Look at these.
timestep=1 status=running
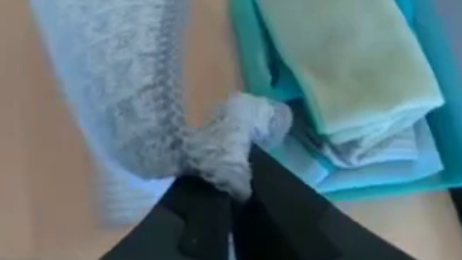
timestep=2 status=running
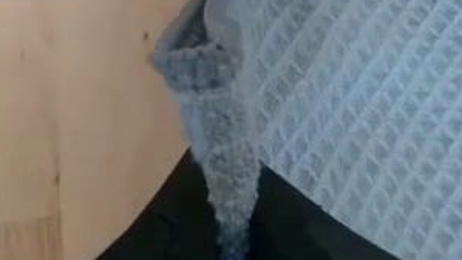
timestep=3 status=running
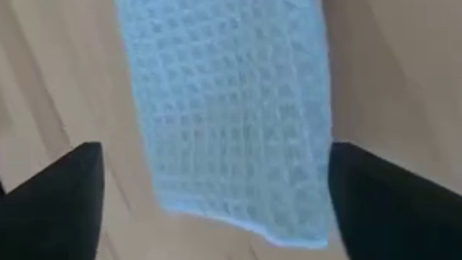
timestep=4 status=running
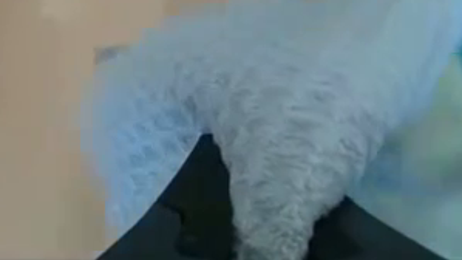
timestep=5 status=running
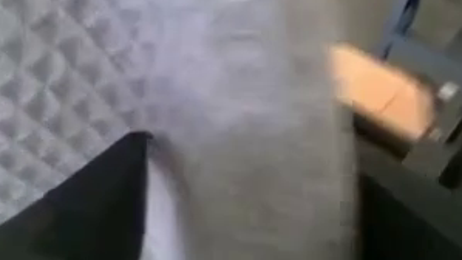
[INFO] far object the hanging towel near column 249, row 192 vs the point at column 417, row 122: the point at column 417, row 122
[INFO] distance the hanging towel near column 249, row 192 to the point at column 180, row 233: 20 millimeters
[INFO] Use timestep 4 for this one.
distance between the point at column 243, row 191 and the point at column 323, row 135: 21 millimeters
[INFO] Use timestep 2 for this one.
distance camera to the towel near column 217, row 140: 93 millimeters
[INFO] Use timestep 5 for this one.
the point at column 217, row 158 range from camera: 92 millimeters
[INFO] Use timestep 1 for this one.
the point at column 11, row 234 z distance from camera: 393 millimeters
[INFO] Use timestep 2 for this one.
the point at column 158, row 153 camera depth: 215 millimeters
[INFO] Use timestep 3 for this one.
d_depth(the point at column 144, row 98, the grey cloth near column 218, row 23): 34 millimeters
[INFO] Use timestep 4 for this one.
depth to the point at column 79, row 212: 320 millimeters
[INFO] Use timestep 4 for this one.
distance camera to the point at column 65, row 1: 371 millimeters
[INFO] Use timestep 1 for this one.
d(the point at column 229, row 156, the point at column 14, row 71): 394 millimeters
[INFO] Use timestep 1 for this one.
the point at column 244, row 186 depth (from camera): 87 millimeters
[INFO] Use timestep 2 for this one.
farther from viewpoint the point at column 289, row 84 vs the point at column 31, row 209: the point at column 31, row 209
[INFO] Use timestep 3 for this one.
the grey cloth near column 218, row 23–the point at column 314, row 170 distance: 63 millimeters
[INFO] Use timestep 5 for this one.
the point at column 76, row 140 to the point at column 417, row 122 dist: 610 millimeters
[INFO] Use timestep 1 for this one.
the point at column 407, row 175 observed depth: 466 millimeters
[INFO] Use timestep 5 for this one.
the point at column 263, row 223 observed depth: 92 millimeters
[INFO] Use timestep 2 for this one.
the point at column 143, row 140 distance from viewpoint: 218 millimeters
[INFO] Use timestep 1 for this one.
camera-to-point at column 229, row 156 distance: 96 millimeters
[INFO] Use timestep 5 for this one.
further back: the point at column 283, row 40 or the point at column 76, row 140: the point at column 76, row 140
